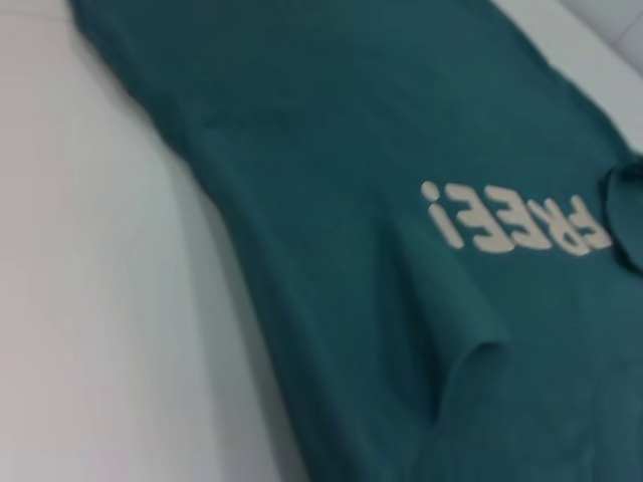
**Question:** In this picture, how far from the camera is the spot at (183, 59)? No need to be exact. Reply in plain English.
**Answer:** Roughly 36 cm.

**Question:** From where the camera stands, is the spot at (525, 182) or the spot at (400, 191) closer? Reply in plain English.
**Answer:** The nearer one is the spot at (400, 191).

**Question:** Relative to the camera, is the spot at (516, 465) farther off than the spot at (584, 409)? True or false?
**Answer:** false

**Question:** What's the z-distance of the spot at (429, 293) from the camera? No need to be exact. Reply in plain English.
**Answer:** The depth is 28 cm.

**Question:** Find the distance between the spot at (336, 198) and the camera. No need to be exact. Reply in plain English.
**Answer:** 33 cm.

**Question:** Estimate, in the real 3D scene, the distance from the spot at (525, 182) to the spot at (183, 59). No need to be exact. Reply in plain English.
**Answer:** Roughly 26 cm.

